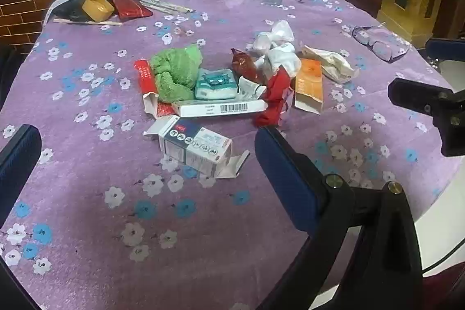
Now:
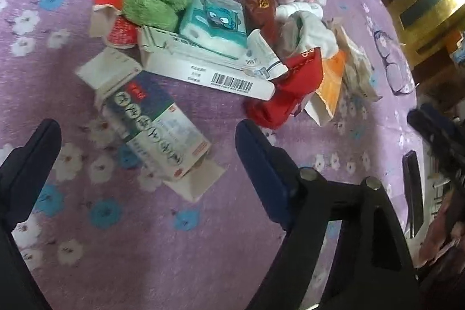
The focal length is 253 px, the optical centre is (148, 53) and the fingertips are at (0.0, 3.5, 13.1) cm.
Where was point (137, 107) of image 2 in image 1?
[183, 134]
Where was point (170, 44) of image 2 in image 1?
[191, 102]
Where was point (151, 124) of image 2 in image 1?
[193, 140]
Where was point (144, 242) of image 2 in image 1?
[217, 219]
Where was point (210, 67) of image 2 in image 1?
[217, 103]
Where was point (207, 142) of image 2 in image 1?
[229, 139]
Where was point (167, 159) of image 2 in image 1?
[208, 153]
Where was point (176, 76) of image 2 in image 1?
[199, 115]
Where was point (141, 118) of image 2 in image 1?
[187, 138]
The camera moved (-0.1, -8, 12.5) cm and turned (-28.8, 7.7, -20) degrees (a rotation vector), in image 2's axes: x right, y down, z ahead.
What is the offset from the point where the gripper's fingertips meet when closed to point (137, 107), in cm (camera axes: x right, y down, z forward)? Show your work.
Match in image 1: (183, 134)
Lens distortion: small
Without the rotation = (183, 134) rotated by (28.8, -7.7, 20) degrees = (141, 7)
Disparity in y = 7 - 107 = -100 px
Pixels from centre = 7 - 53 = -46 px
Depth = (focal length * move down - pixels from centre * move ahead) / disparity = (253 * (-8) - (-46) * 12.5) / (-100) = (-2024 - (-575)) / (-100) = -1449 / (-100) = 14.5 cm
Right of the camera = (x - centre x) * depth / focal length = (137 - 148) * 14.5 / 253 = -0.6 cm
Down from the camera = (y - centre y) * depth / focal length = (107 - 53) * 14.5 / 253 = 3.1 cm
Offset = (right, down, depth) - fingertips = (-0.6, 3.1, 14.5) - (0.0, 3.5, 13.1) = (-0.6, -0.4, 1.4) cm
Is that point where the fingertips would close? maybe
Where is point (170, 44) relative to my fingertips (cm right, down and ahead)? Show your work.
Match in image 1: (191, 102)
Lens distortion: small
Without the rotation = (191, 102) rotated by (28.8, -7.7, 20) degrees = (160, -20)
Disparity in y = -20 - 44 = -64 px
Pixels from centre = -20 - 53 = -73 px
Depth = (focal length * move down - pixels from centre * move ahead) / disparity = (253 * (-8) - (-73) * 12.5) / (-64) = (-2024 - (-912.5)) / (-64) = -1111.5 / (-64) = 17.4 cm
Right of the camera = (x - centre x) * depth / focal length = (170 - 148) * 17.4 / 253 = 1.5 cm
Down from the camera = (y - centre y) * depth / focal length = (44 - 53) * 17.4 / 253 = -0.6 cm
Offset = (right, down, depth) - fingertips = (1.5, -0.6, 17.4) - (0.0, 3.5, 13.1) = (1.5, -4.1, 4.3) cm
Is that point where the fingertips would close? no
